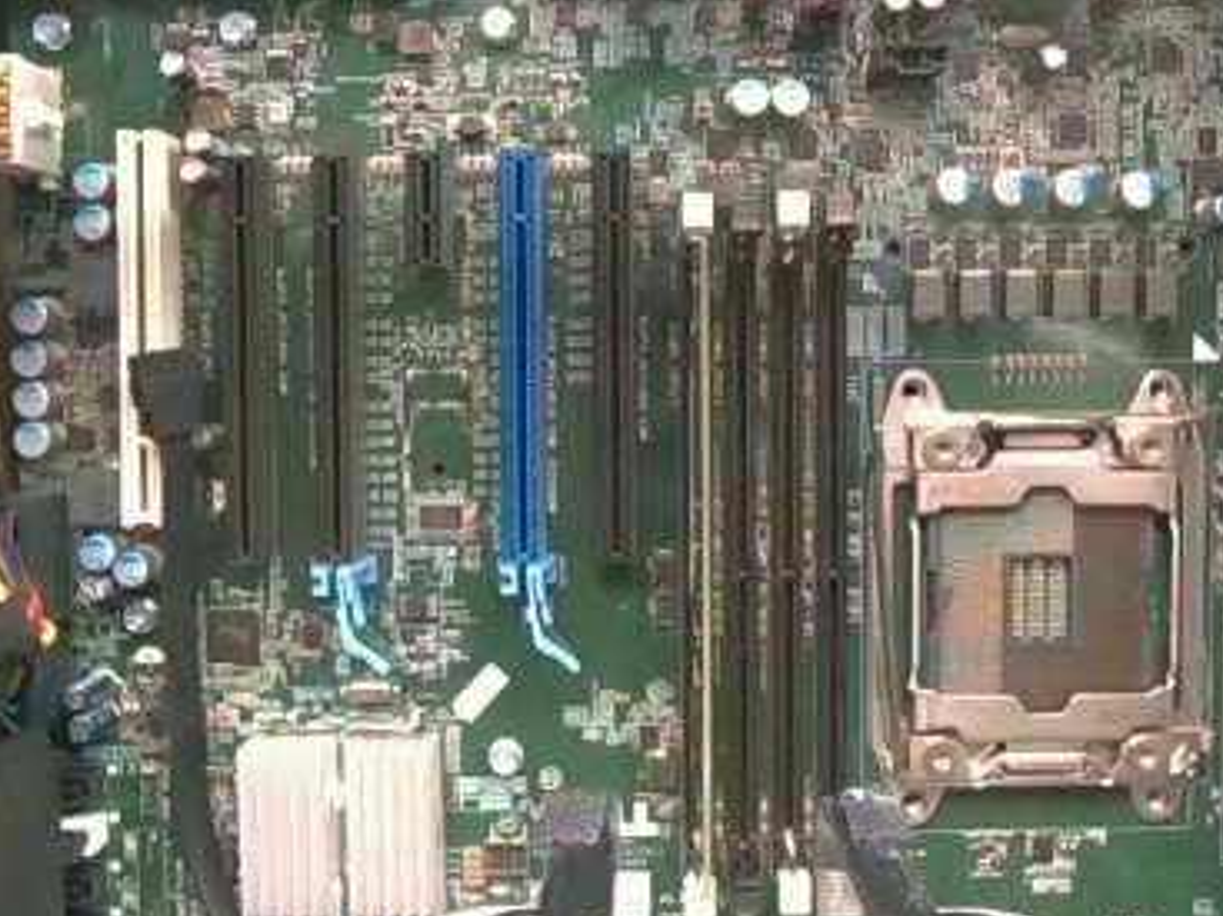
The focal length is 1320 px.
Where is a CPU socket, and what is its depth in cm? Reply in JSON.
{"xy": [1041, 537], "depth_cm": 29.4}
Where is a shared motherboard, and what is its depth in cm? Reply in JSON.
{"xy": [714, 354], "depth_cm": 29.3}
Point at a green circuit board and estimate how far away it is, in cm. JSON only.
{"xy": [368, 68], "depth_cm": 29.4}
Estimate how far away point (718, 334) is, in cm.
29.3
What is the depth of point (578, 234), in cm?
29.5
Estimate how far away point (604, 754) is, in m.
0.298
